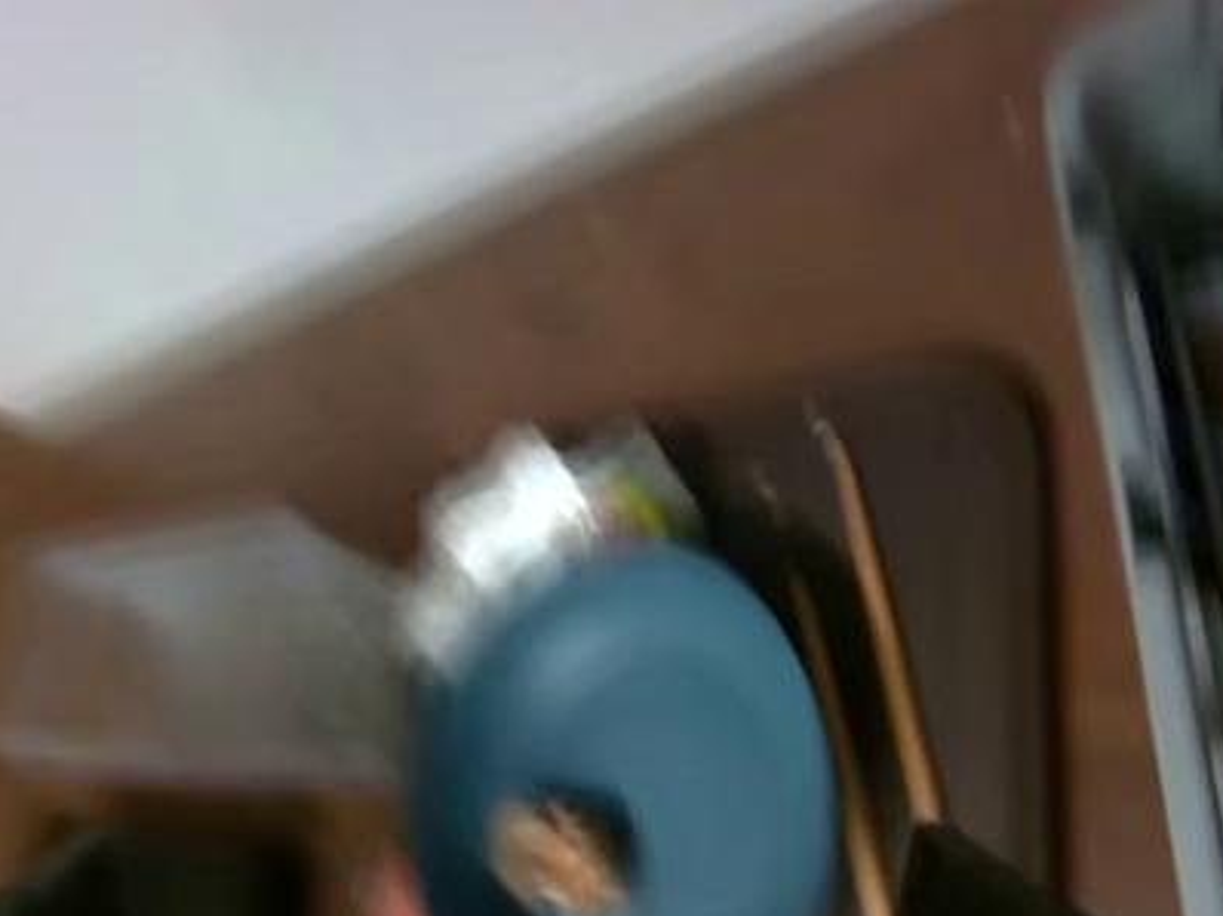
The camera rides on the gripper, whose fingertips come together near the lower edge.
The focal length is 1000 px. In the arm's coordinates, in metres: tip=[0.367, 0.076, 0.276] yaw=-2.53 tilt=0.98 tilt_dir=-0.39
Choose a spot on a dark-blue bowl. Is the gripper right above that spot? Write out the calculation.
Dark-blue bowl: pixel (631, 699)
Where the gripper would land: (1109, 907)
Error right in the picture: about -0.173 m
Error up in the picture: about 0.086 m
Picture right, in the arm's axes = (cos(yaw), sin(yaw)) = (cos(-2.53), sin(-2.53)) = (-0.819, -0.574)
Picture up, in the arm's axes = (-sin(yaw), cos(yaw)) = (0.574, -0.819)
Move = error right * picture right + error up * picture up = -0.173 * (-0.819, -0.574) + 0.086 * (0.574, -0.819) = (0.191, 0.029) m
Target = tip + move = (0.367, 0.076) + (0.191, 0.029) = (0.558, 0.105) m
Distance to move = sqrt(0.191^2 + 0.029^2) = 0.193 m
Lined up (within 0.02 m)? 0.193 >= 0.02, so no
